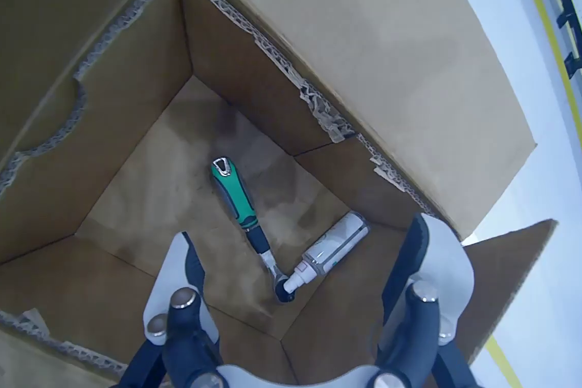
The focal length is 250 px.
Q1. Is the small white bottle narrow enough to fit between the fingers when they open to 6 centimeters?
A1. Yes

Q2. In the photo, is the cardboard box at (163, 70) further right or further left than the small white bottle?
A2. left

Q3. Take the cardboard box at (163, 70) as the reference point: in the frame, is the small white bottle up or down from it?
A3. down

